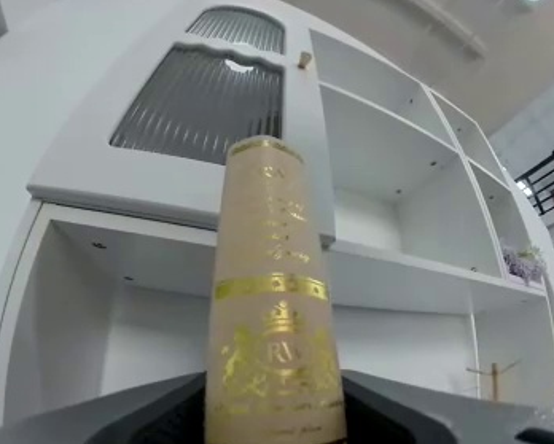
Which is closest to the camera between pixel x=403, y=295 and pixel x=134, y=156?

pixel x=134, y=156

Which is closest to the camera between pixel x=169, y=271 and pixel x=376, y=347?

pixel x=169, y=271

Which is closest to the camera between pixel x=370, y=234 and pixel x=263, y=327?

pixel x=263, y=327

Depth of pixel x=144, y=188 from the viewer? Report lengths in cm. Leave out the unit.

19.1

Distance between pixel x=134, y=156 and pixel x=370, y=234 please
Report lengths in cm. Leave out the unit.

55.4

